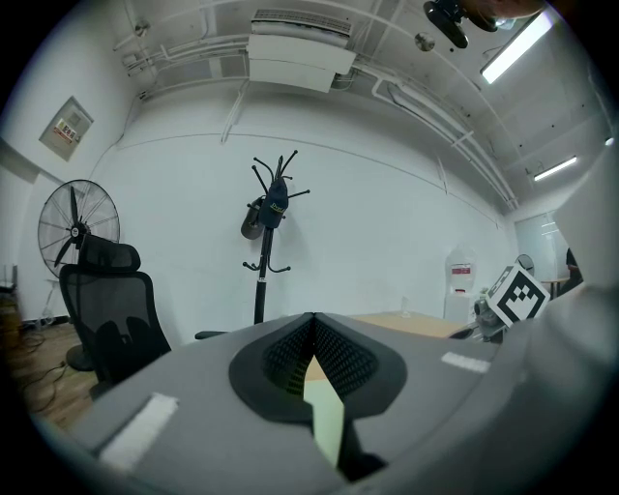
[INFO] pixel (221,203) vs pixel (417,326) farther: Pixel (221,203).
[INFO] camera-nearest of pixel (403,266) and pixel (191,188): Pixel (191,188).
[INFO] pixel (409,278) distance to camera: 1094mm.
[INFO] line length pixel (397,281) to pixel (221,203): 1434mm.
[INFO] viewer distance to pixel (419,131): 1615mm.
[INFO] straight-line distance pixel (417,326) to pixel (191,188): 1740mm.
